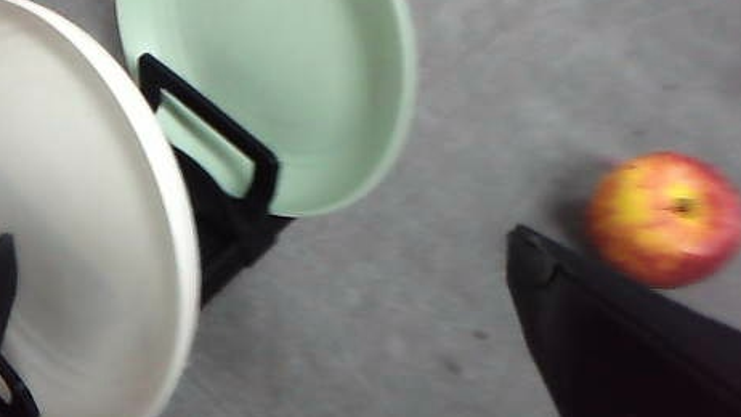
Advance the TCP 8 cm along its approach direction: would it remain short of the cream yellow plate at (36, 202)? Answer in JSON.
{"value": true}
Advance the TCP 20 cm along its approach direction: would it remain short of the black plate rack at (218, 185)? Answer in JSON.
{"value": true}
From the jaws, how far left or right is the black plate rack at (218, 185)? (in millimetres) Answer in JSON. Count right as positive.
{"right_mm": -26}
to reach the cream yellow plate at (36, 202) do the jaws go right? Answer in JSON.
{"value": false}
